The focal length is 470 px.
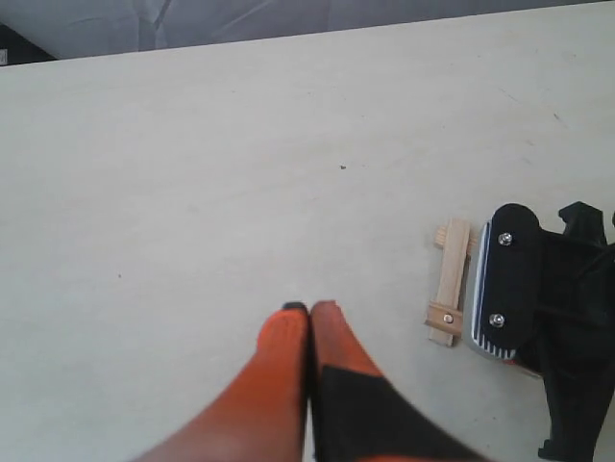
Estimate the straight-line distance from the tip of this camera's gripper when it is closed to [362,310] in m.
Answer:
0.276

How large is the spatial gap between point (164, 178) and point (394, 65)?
0.962 ft

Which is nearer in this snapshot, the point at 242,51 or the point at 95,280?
the point at 95,280

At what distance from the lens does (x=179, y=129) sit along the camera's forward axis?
470 mm

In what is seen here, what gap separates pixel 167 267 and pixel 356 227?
168 mm

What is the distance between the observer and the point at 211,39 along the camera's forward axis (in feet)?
2.314

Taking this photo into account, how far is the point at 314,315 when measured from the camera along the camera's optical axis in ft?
0.354

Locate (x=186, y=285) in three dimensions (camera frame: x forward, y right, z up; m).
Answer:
(0.384, -0.097, -0.061)

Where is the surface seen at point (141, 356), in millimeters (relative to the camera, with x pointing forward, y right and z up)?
(352, -121, -108)

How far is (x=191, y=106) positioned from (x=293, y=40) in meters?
0.154

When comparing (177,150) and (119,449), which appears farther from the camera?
(177,150)

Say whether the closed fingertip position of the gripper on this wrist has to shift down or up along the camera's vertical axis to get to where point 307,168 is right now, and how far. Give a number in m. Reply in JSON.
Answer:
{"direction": "up", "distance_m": 0.071}

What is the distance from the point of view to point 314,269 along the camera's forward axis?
1.321ft

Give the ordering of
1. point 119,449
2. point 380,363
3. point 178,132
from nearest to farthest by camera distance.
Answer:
1. point 119,449
2. point 380,363
3. point 178,132

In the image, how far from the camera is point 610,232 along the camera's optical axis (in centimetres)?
45.5

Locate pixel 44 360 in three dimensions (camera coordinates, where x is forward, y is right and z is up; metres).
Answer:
(0.345, -0.188, -0.109)

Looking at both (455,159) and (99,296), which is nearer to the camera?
(99,296)

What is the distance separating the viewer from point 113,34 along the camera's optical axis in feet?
2.184

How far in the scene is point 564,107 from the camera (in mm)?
542

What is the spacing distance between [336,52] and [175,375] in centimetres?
39.1

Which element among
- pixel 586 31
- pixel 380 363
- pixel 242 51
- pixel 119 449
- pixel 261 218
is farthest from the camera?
pixel 586 31

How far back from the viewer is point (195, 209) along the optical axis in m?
0.423

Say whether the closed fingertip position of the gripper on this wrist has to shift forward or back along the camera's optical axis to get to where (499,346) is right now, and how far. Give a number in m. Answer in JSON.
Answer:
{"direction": "forward", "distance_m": 0.137}

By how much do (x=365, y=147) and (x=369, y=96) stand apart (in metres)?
0.074

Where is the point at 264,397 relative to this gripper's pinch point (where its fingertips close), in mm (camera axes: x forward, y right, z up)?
(-45, -8, 2)

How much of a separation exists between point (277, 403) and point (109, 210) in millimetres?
381

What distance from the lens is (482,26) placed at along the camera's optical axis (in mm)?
607
